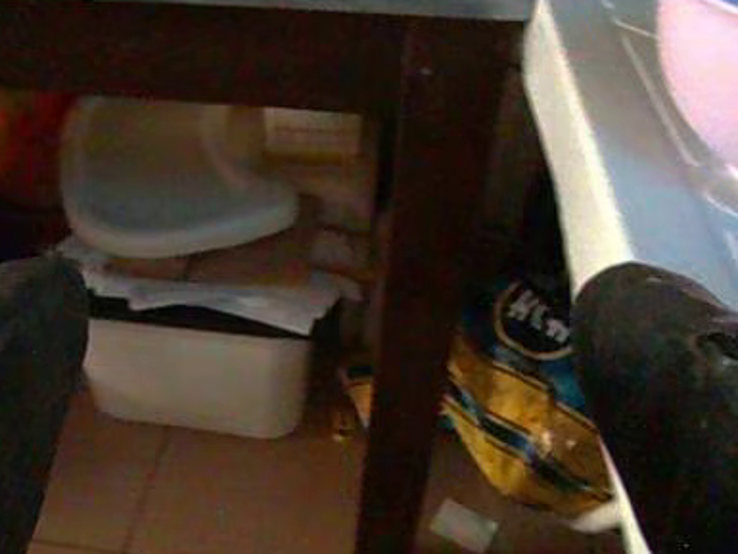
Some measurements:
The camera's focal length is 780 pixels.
What's farther from the viewpoint: the point at (409, 487) or the white lidded box at (183, 344)? Answer in a sentence.
=> The white lidded box at (183, 344) is farther.
What depth would a depth sensor at the camera report for the point at (273, 549)? No need to be exact. Answer in a sentence.
=> The depth is 35 inches.
Find the depth of the point at (390, 526). No need to be exact. Tell me briefly.
=> Depth: 31 inches.
Relative to the camera, is the point at (725, 353) nearer than the point at (252, 161)? (Y/N)
=> Y
